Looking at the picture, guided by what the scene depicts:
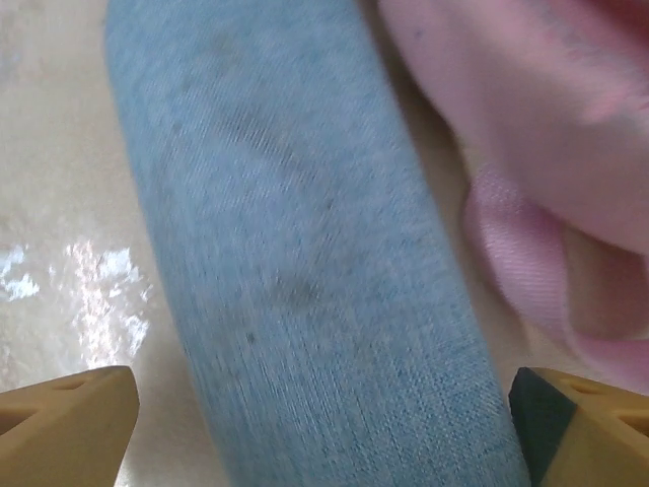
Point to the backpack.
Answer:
[527,122]

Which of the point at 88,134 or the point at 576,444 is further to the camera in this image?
the point at 88,134

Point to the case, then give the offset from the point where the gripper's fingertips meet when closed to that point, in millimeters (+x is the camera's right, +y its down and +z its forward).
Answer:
(304, 254), offset (-6, -33, -10)

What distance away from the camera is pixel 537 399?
0.083 meters

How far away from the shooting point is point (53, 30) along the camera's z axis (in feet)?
0.385

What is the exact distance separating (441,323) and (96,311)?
9.0 cm

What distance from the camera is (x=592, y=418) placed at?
2.66 inches

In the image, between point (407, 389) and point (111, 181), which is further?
point (111, 181)

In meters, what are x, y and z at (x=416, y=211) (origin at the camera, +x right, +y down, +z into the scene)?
(0.020, -0.007, 0.087)

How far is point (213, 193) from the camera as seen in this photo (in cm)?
8.6

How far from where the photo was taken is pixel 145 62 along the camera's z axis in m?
0.092

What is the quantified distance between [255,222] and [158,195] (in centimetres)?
2.4

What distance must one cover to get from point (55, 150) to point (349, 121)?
87 millimetres

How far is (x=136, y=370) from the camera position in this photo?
10.6cm

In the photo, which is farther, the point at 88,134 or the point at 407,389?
the point at 88,134

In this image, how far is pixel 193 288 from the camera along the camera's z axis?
85 mm

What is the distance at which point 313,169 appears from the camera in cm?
8.7

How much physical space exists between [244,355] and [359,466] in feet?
0.104

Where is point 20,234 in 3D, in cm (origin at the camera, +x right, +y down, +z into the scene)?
(-8.6, -0.2, 11.0)
